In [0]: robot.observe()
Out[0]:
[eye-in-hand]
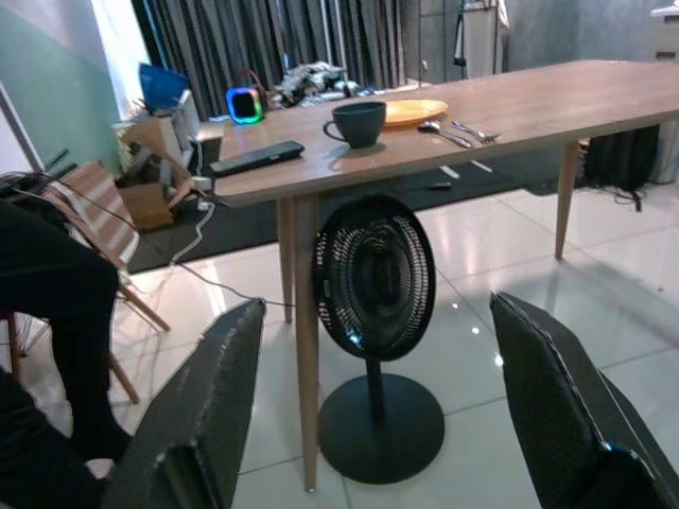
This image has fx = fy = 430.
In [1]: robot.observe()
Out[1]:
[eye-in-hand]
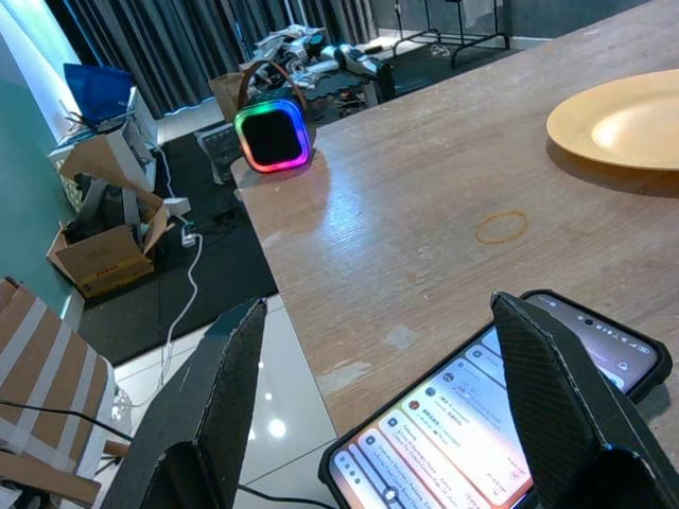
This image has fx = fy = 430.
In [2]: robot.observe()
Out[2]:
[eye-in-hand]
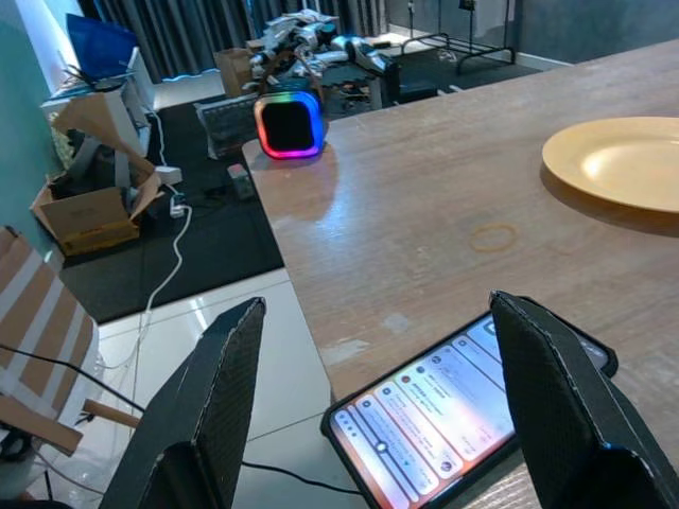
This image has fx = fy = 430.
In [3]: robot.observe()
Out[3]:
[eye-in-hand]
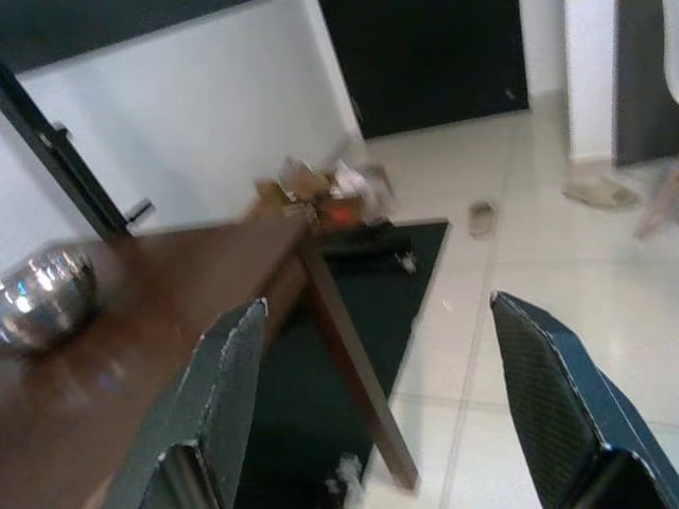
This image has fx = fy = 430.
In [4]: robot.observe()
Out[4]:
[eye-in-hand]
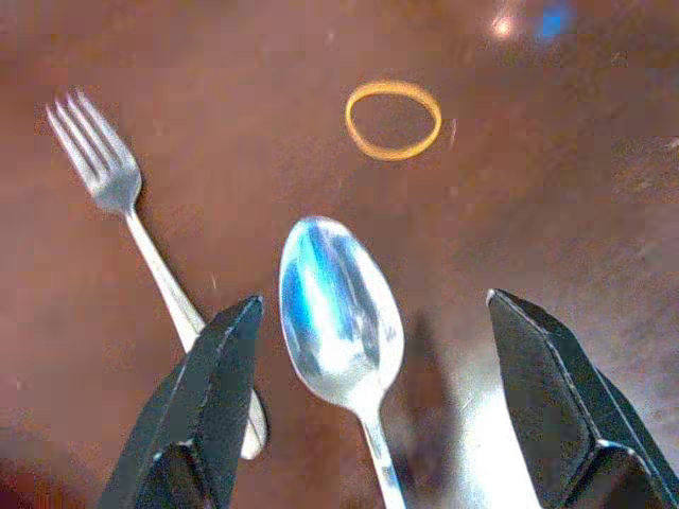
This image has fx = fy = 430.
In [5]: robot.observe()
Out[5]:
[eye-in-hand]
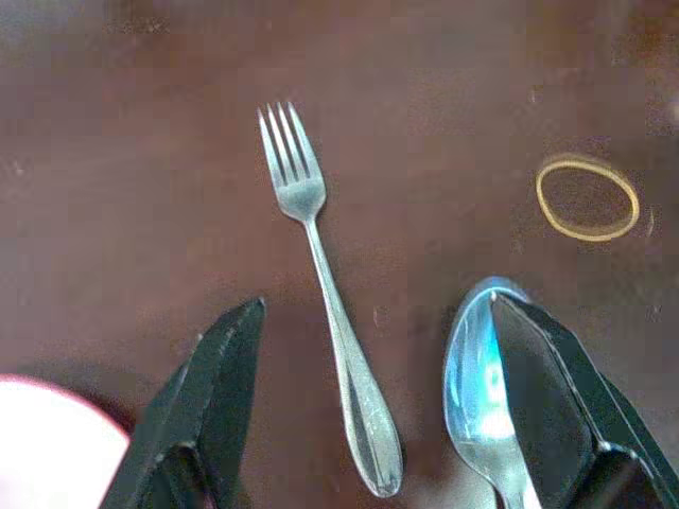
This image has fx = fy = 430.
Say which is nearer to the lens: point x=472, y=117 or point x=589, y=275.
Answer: point x=589, y=275
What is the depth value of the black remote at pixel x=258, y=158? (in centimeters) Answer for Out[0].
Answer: approx. 67.7 cm
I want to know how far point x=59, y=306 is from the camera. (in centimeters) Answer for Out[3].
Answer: approx. 50.3 cm
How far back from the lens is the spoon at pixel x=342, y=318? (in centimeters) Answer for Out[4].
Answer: approx. 14.0 cm
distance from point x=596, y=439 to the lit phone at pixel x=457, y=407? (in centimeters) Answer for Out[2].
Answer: approx. 16.8 cm
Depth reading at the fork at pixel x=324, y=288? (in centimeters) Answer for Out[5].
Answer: approx. 18.1 cm
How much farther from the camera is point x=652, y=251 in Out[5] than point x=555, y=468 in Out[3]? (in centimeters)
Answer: 9.7 cm
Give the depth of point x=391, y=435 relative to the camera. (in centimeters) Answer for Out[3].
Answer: approx. 76.3 cm
